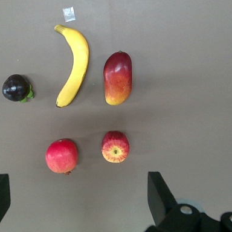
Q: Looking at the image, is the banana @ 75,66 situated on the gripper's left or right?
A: left
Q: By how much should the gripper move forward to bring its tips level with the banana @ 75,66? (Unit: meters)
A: about 0.368 meters
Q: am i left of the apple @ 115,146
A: yes
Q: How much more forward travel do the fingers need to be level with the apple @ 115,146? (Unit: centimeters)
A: about 37.0 centimeters
